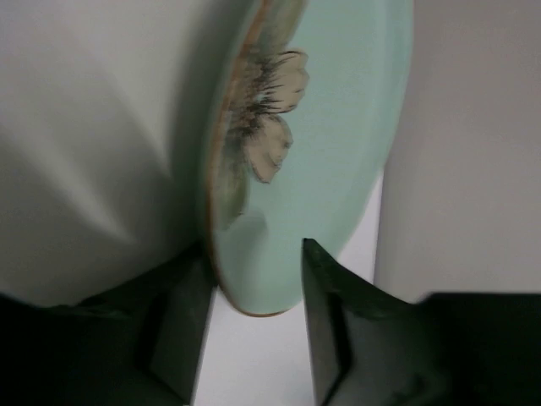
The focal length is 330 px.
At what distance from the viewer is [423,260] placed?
52.4cm

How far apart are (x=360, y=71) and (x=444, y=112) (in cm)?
17.6

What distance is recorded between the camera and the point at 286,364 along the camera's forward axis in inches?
12.39

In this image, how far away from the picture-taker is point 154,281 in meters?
0.091

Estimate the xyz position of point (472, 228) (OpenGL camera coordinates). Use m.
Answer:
(0.255, -0.029, -0.415)

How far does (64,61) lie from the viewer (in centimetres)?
7.8

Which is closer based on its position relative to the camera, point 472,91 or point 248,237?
point 248,237

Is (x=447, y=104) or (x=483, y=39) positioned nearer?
(x=483, y=39)

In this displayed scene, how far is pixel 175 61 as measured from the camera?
0.311 ft

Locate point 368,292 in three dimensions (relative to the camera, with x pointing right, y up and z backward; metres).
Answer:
(0.025, -0.022, -0.084)

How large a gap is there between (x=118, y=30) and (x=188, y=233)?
7.4 centimetres

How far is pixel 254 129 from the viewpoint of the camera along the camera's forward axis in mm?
123

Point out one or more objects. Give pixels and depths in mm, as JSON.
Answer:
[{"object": "cream flower", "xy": [270, 118], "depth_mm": 128}]

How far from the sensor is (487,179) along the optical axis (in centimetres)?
34.5

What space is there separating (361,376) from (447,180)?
1.223 feet

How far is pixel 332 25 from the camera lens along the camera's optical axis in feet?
0.499

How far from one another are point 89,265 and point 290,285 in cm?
11.8
